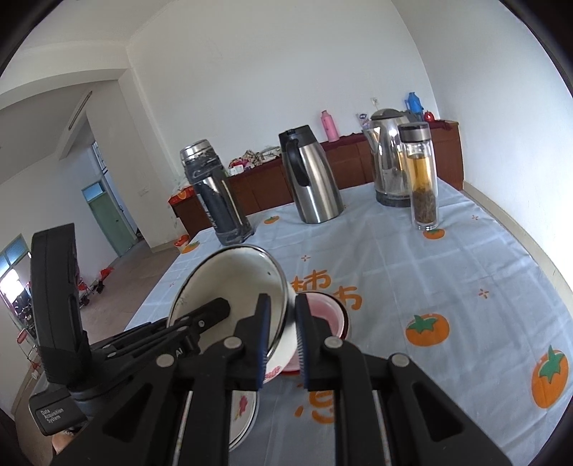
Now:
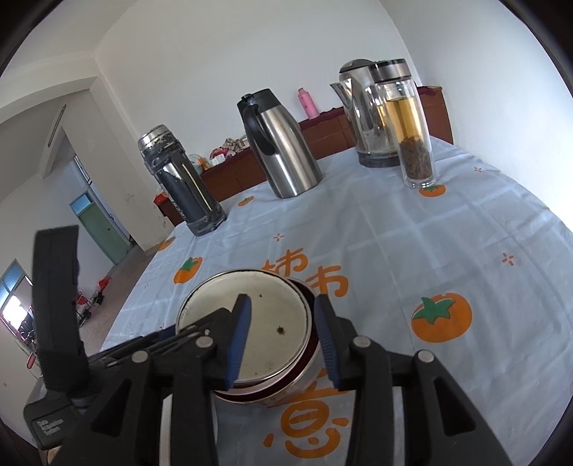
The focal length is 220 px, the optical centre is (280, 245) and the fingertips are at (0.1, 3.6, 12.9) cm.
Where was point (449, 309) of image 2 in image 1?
[433, 324]
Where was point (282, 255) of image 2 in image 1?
[309, 274]
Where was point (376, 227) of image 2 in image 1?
[386, 259]
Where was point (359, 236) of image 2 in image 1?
[372, 265]
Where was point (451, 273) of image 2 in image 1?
[437, 299]
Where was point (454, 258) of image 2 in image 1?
[441, 289]
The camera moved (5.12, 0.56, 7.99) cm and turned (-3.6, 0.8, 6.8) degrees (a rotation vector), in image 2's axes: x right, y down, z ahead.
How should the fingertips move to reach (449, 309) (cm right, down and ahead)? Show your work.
In image 1: (433, 324)
Lens distortion: too large to triangulate
Estimated depth ≈ 15.6 cm
Right of the camera ≈ 16.1 cm
Down from the camera ≈ 6.1 cm
Offset = (right, down, depth) − fingertips = (16.1, 6.1, 15.6) − (0.1, 3.6, 12.9) = (16.0, 2.5, 2.7) cm
Would closing now pinch that exact spot? no
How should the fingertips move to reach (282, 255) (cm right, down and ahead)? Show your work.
In image 1: (309, 274)
Lens distortion: small
Corrected for the turn = (309, 274) rotated by (3.6, -0.8, -6.8) degrees = (308, 257)
Parallax in x = 308 − 282 = 26 px
Pixels from centre = 308 − 280 = 28 px
Depth = (focal length × move right − pixels from centre × move ahead) / parallax = (220 × 5.12 − 28 × 7.99) / 26 = (1126.4 − 223.72) / 26 = 902.68 / 26 = 34.7 cm
Right of the camera = (x − centre x) × depth / focal length = (282 − 280) × 34.7 / 220 = 0.3 cm
Down from the camera = (y − centre y) × depth / focal length = (255 − 245) × 34.7 / 220 = 1.6 cm
Offset = (right, down, depth) − fingertips = (0.3, 1.6, 34.7) − (0.1, 3.6, 12.9) = (0.2, -2.0, 21.8) cm
Would closing now pinch that exact spot? no
